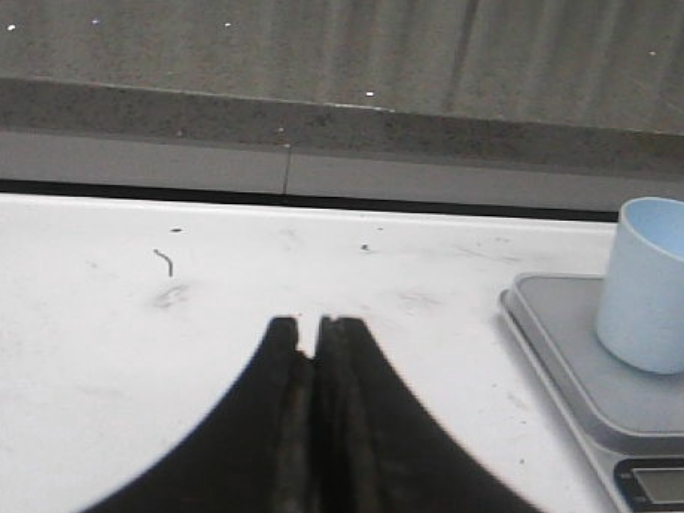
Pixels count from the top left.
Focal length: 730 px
Identify whichever of the point at (443, 410) and the point at (486, 106) lies farther from the camera.
=> That's the point at (486, 106).
From this vantage point, how far off is the point at (395, 237) in metres? No need to be exact.
=> About 0.60 m from the camera.
depth from camera for the point at (17, 328)
In metres, please. No need to be exact.
=> The depth is 0.43 m.
Camera-to-point at (616, 321) range in metres? No need to be exact.
=> 0.43 m.
Please tell me the depth of the point at (114, 315) as seen from the camera. In metres, please. No need to be exact.
=> About 0.46 m.
Is the camera more than 0.29 m away from the point at (21, 54)? Answer yes or no.
=> yes
